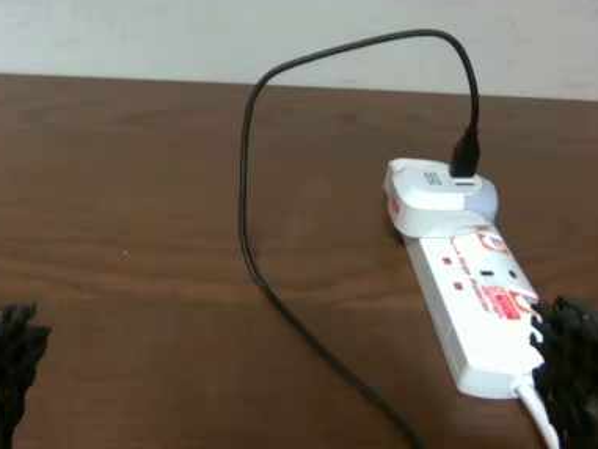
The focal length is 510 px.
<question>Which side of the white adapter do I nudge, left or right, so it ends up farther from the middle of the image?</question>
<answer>Left.</answer>
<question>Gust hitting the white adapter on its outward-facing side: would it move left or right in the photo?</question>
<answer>Left.</answer>
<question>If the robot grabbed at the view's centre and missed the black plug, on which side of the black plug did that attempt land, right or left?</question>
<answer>Left.</answer>
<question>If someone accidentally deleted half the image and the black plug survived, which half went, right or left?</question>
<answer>Left.</answer>
